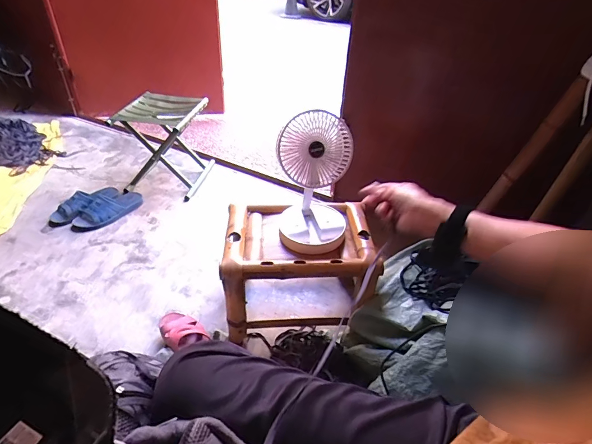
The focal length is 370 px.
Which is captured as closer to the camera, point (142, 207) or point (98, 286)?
point (98, 286)

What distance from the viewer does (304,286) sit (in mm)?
1095

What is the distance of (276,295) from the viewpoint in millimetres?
1078

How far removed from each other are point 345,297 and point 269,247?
0.317 m

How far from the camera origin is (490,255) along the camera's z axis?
509mm

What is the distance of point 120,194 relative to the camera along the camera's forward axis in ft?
4.603

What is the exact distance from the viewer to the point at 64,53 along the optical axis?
6.043 feet

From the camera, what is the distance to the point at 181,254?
46.90 inches

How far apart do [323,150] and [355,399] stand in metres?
0.515

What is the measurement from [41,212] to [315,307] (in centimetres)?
104.9

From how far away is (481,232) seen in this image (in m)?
0.493

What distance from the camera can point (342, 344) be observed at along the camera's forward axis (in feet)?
2.903

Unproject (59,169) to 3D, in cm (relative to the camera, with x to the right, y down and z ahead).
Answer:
(-102.1, -22.8, 159.6)

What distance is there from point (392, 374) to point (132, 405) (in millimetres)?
505

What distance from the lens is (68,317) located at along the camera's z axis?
3.303 feet

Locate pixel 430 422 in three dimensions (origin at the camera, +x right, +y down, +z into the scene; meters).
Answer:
(0.137, 0.204, 0.377)

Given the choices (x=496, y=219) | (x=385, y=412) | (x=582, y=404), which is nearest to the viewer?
(x=385, y=412)

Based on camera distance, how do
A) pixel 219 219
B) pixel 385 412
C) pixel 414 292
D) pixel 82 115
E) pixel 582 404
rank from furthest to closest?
pixel 82 115 > pixel 219 219 > pixel 414 292 > pixel 582 404 > pixel 385 412

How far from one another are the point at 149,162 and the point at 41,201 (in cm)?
43.8

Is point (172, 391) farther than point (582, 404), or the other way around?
point (582, 404)

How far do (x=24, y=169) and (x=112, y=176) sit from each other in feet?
1.211

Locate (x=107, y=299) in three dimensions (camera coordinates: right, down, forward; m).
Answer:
(-0.529, 0.216, 1.037)
